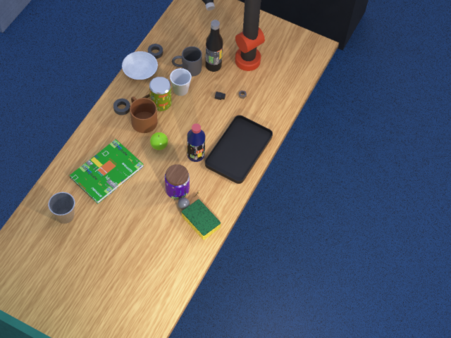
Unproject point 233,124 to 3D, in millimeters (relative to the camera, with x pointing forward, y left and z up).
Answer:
(2835, -28, 156)

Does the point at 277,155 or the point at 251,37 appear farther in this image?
the point at 277,155

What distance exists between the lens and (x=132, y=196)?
2.678 meters

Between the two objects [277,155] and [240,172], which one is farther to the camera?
[277,155]

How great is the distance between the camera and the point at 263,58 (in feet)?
9.814

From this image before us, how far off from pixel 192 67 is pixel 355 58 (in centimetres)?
131.7

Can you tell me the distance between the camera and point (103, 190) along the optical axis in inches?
104.99

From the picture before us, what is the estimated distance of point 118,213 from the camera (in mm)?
2644

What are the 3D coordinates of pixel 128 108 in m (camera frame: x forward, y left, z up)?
(2.833, 0.337, 0.212)

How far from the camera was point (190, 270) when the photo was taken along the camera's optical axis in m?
2.551

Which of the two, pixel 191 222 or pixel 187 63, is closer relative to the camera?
pixel 191 222

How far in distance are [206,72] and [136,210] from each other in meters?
0.607

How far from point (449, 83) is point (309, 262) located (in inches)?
46.94

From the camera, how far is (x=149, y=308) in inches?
97.75

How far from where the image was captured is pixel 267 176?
3604mm

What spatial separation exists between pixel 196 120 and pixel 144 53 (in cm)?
33.5

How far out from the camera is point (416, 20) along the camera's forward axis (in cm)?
410.5

